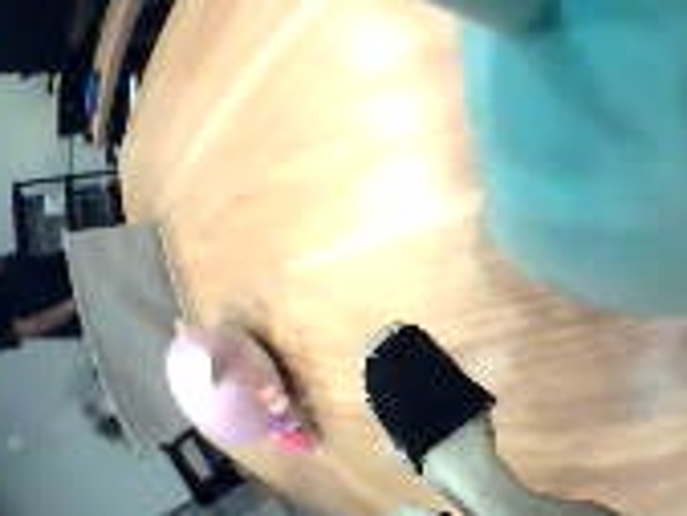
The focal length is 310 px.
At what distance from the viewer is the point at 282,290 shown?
0.26 meters

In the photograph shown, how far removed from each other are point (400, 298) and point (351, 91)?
125mm

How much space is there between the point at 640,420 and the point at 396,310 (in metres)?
0.15

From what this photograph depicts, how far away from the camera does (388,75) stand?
0.471ft

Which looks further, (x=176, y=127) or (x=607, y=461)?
(x=176, y=127)

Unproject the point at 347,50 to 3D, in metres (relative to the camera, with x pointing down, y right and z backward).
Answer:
(-0.122, -0.001, -0.157)

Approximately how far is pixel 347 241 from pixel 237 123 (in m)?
0.16

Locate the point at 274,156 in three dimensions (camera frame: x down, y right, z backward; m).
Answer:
(-0.076, -0.054, -0.224)

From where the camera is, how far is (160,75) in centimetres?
39.4

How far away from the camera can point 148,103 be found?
45.5 centimetres

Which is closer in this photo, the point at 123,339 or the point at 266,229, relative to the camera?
the point at 266,229

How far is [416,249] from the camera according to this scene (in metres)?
0.16

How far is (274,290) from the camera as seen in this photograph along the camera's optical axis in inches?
10.50

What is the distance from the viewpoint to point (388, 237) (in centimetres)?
17.1

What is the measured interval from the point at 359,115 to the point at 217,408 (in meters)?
0.24

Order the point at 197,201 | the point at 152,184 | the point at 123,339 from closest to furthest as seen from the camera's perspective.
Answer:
the point at 197,201
the point at 123,339
the point at 152,184

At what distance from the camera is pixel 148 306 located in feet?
1.43

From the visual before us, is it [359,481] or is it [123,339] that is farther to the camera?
[123,339]

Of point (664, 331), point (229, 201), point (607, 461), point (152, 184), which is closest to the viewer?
point (664, 331)

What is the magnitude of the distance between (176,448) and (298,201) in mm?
2813

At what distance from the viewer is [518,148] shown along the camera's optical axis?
0.05 m

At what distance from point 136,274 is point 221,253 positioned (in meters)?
0.22

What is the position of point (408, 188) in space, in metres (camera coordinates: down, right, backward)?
(-0.036, 0.033, -0.153)
